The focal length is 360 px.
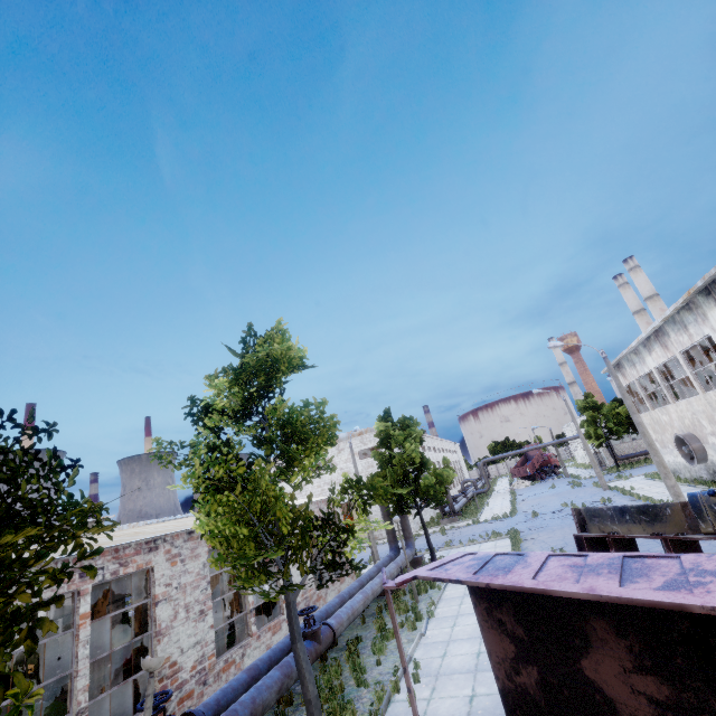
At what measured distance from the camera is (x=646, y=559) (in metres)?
4.55

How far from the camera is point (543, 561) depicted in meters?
5.46

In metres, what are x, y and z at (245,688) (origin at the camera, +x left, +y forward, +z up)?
(2.77, 8.83, -8.15)

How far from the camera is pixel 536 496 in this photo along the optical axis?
133ft

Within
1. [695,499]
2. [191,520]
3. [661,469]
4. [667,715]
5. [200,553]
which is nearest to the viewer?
[667,715]

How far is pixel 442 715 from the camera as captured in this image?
25.3 ft

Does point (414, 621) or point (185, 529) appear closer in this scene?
point (185, 529)

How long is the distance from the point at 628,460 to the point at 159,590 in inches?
2321

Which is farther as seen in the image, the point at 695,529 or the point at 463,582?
the point at 695,529

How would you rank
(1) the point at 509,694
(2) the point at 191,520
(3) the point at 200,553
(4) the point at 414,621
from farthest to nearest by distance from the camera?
(2) the point at 191,520 → (4) the point at 414,621 → (3) the point at 200,553 → (1) the point at 509,694

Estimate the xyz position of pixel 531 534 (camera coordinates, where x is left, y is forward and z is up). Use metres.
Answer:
(-10.92, 22.47, -11.06)

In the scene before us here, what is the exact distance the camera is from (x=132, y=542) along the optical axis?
31.5 feet

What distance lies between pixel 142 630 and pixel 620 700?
2103cm

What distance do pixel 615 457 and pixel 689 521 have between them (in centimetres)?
4955

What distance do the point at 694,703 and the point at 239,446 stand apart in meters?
8.98

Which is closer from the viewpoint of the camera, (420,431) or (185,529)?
(185,529)

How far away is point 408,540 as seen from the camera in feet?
69.1

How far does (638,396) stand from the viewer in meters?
32.2

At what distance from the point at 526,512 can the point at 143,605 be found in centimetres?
2847

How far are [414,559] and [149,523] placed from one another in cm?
4322

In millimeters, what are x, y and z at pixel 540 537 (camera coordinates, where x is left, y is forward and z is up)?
(-10746, 21031, -10548)

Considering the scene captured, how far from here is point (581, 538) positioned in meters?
10.2

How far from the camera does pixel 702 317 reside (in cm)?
1806
